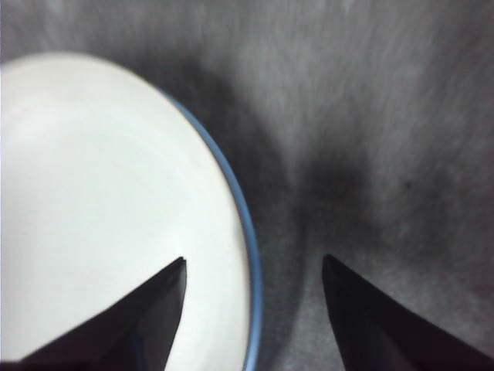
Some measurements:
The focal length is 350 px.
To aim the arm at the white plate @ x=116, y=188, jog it 7.2 centimeters to the left and 0.5 centimeters up.
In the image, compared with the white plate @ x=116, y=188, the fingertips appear lower.
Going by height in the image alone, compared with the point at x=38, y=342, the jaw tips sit higher.
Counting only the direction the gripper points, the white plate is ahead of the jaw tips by 6.4 centimeters.
